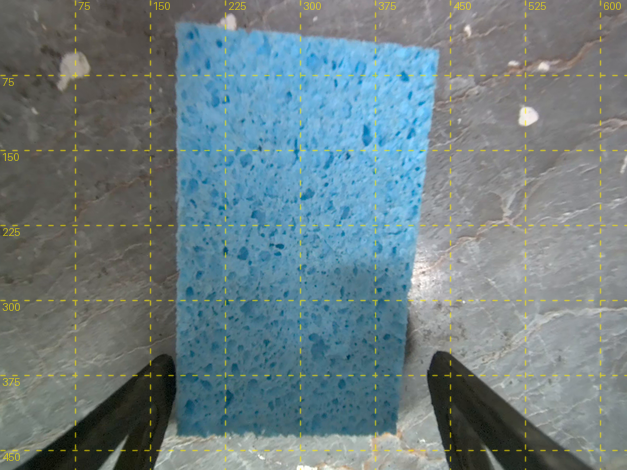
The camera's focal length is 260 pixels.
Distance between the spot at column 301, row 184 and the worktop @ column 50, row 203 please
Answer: 88 mm.
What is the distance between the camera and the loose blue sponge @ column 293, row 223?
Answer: 81 mm.
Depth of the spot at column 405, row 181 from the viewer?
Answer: 82 mm.
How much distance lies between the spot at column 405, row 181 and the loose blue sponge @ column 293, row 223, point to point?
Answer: 37 mm.
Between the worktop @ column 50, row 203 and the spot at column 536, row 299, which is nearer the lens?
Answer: The worktop @ column 50, row 203.
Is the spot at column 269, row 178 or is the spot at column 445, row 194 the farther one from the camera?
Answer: The spot at column 445, row 194.
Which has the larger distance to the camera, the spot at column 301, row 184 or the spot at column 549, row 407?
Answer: The spot at column 549, row 407.
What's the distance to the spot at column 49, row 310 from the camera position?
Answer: 92 mm.
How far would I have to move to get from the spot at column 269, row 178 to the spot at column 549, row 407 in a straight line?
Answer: 152 mm.
